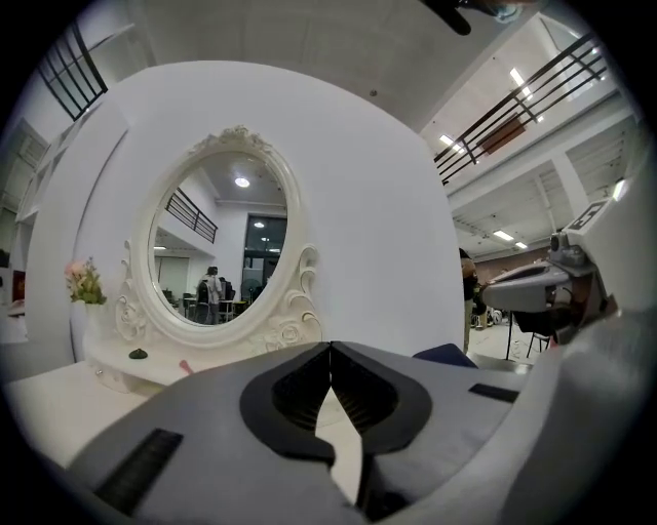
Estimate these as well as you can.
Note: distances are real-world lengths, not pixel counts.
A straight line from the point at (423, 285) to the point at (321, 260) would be 41.6 centimetres long.
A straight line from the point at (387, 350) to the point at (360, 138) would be 91.5 centimetres long.
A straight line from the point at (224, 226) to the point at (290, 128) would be 50.2 centimetres long.
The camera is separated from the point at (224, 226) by 41.7 centimetres.
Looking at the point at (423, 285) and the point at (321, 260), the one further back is the point at (423, 285).
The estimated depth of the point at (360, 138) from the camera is 62.8 centimetres.
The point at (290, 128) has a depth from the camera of 53.2 centimetres.
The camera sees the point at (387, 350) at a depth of 46.4 centimetres.
